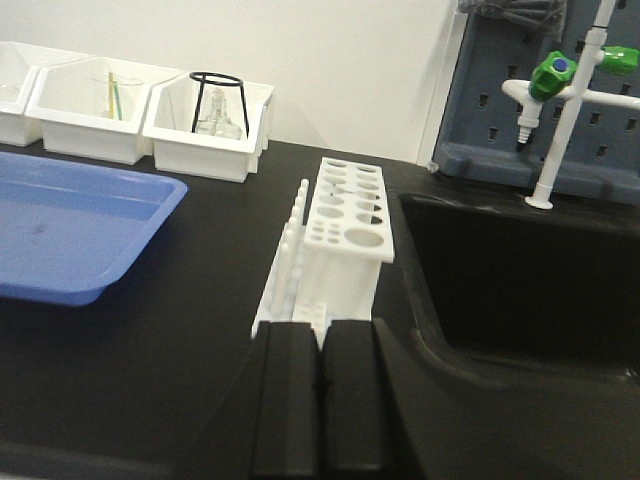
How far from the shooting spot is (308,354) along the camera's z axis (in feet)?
0.331

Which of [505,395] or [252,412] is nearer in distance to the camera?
[252,412]

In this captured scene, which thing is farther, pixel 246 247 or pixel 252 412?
pixel 246 247

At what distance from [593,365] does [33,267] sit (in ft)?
2.825

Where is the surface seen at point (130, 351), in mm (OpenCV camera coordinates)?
(-141, 91, 372)

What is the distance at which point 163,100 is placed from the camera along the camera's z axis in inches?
28.22

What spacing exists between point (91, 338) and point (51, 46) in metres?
0.756

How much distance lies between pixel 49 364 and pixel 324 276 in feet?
0.679

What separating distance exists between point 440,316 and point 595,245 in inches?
10.51

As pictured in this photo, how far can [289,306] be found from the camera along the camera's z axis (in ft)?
1.397

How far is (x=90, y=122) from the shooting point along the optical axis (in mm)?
680

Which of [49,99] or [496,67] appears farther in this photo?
[496,67]

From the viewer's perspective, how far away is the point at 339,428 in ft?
0.276

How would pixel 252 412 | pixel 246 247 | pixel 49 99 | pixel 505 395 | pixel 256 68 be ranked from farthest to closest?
1. pixel 256 68
2. pixel 49 99
3. pixel 246 247
4. pixel 505 395
5. pixel 252 412

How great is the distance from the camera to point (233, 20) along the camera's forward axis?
886mm

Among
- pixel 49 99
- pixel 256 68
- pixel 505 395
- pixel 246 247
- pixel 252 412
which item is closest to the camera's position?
pixel 252 412

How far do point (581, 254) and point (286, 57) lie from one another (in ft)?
1.982

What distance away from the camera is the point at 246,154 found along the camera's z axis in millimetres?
688

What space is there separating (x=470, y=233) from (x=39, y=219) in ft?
1.961

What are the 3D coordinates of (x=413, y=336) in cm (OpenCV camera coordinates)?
(8.2, 9.5, 44.3)

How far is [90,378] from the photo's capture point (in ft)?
1.125

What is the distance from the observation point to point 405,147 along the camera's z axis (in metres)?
0.964

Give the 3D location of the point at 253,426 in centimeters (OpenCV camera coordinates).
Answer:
(-1.1, 3.2, 8.0)
